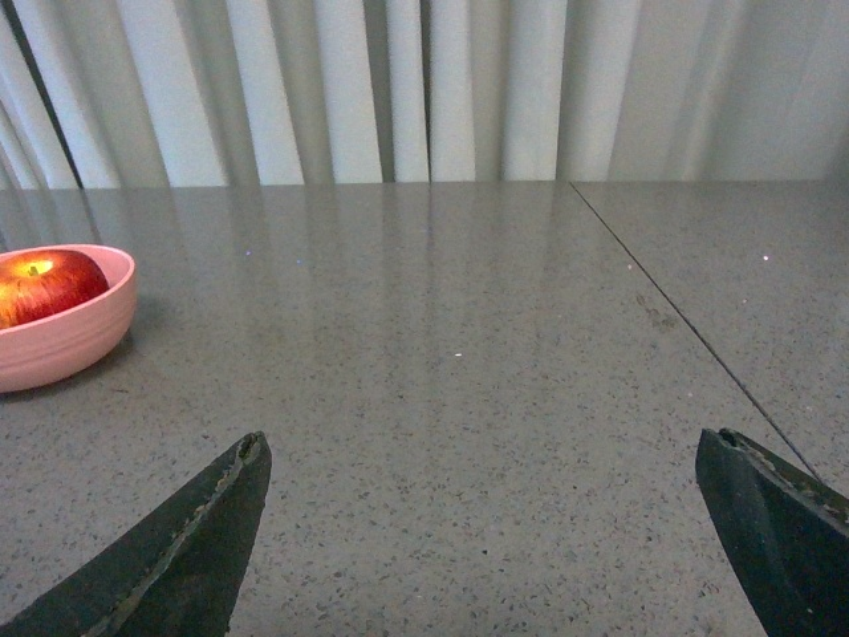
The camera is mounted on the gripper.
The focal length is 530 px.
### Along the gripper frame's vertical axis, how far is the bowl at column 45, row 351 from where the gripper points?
0.090 m down

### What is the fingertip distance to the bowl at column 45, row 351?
About 0.294 m

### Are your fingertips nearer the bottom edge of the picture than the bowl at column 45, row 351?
Yes

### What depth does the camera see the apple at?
About 0.331 m

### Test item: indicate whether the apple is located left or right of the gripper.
Left

